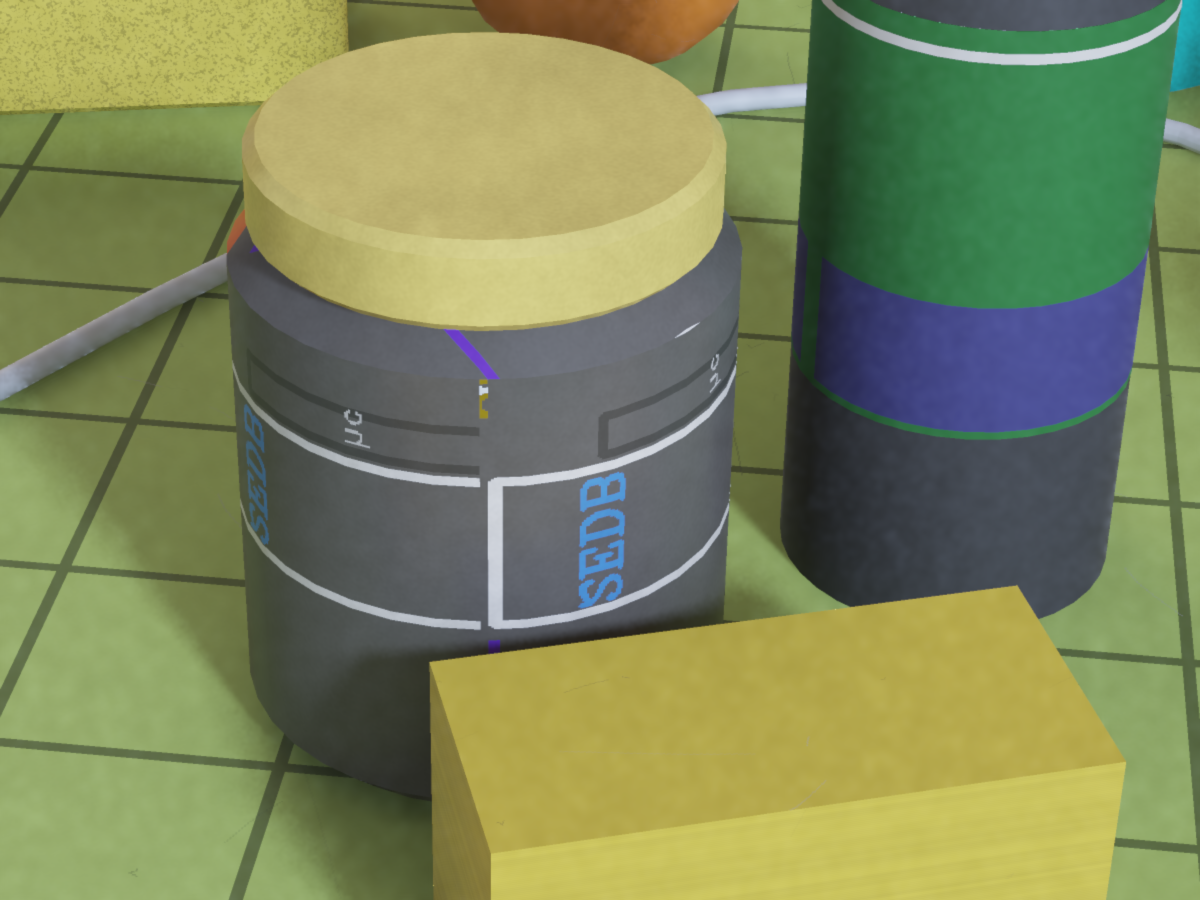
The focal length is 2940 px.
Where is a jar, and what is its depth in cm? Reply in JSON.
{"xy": [474, 374], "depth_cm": 42.4}
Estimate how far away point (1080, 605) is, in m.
0.525
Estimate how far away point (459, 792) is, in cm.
41.7
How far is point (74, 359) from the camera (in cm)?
58.7
